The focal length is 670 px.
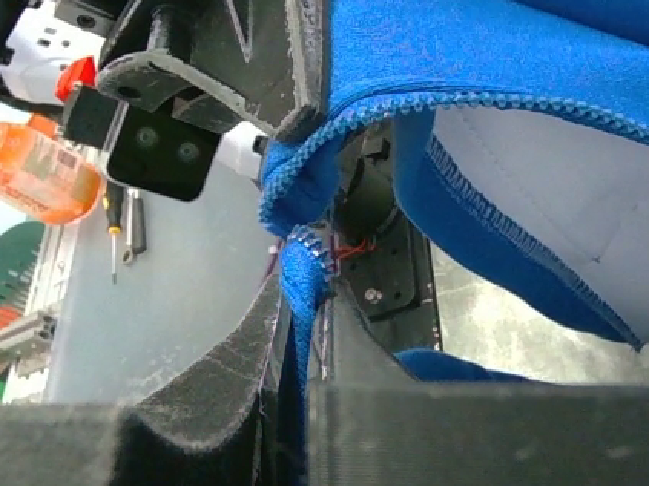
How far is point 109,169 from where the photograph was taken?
260mm

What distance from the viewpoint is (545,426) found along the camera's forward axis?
33 mm

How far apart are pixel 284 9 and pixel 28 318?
0.795 metres

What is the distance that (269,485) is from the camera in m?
0.062

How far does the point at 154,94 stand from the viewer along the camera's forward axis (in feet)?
0.714

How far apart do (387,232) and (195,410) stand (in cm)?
49.5

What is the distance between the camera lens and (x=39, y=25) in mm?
457

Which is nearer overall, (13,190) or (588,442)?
(588,442)

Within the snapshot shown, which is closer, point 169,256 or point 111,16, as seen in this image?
point 111,16

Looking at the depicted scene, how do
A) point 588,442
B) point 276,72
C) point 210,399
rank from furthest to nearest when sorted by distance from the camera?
point 276,72
point 210,399
point 588,442

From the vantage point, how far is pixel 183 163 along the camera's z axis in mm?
274

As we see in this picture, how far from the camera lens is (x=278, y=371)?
0.092 metres

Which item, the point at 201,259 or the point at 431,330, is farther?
the point at 201,259

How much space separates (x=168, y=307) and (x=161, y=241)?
0.309 ft

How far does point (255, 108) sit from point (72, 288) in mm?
764

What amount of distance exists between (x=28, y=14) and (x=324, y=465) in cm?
50.1

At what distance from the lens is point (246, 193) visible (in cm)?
71.6

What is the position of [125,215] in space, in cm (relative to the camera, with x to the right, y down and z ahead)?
(-24.7, -3.5, 83.0)

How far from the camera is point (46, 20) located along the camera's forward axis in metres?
0.459

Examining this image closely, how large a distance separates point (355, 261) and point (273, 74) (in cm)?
43.6

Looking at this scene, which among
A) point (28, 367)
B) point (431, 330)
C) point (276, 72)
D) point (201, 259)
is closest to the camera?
point (276, 72)

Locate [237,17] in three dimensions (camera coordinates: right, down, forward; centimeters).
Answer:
(-2.1, -5.5, 16.0)

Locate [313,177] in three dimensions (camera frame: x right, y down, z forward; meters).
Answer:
(-0.002, -0.014, 0.136)
